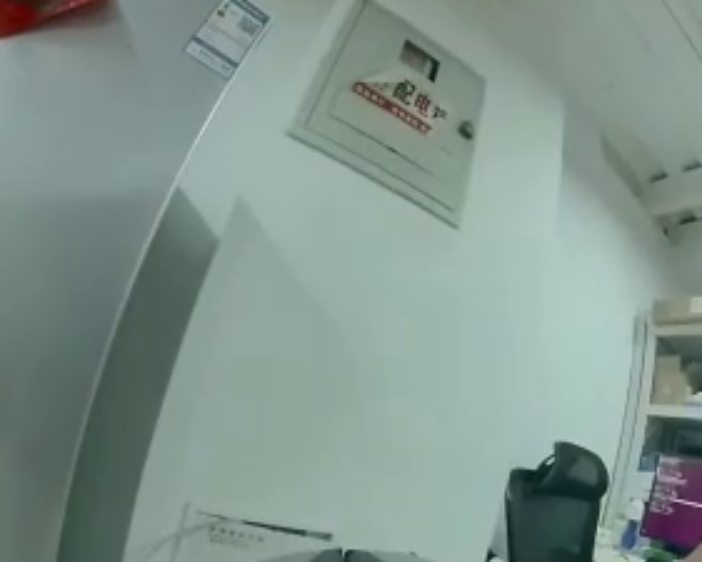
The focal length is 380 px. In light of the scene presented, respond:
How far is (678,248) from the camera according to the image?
7.123 feet

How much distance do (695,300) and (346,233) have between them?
1.771 meters

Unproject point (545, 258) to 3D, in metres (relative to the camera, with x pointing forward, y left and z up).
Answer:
(1.107, -0.601, 0.085)

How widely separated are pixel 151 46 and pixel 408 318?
2.235ft

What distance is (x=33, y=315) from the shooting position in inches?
11.31

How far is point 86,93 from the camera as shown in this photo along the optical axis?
333 mm

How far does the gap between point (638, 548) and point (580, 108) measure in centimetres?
213.8

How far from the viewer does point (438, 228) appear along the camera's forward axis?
931 mm

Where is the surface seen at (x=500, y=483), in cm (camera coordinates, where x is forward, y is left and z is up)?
(87.7, -41.1, -53.4)

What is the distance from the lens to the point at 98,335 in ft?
1.056

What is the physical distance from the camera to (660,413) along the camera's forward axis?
1438mm

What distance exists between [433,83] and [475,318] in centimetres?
66.4

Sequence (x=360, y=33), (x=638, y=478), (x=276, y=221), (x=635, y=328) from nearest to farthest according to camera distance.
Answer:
(x=276, y=221) < (x=360, y=33) < (x=638, y=478) < (x=635, y=328)

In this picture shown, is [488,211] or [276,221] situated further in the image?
[488,211]

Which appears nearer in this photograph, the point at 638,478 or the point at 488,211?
the point at 488,211

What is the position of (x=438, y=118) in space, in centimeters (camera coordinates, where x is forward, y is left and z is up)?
(100.5, -23.3, 44.6)

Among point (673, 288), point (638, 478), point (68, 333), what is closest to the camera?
point (68, 333)

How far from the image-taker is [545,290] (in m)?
1.078

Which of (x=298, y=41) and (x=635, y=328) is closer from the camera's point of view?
(x=298, y=41)

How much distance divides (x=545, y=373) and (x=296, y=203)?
112.5 cm

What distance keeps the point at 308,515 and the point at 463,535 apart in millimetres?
442

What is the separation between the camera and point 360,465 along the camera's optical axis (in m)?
0.724

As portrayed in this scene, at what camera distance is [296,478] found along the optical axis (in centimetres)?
66.2
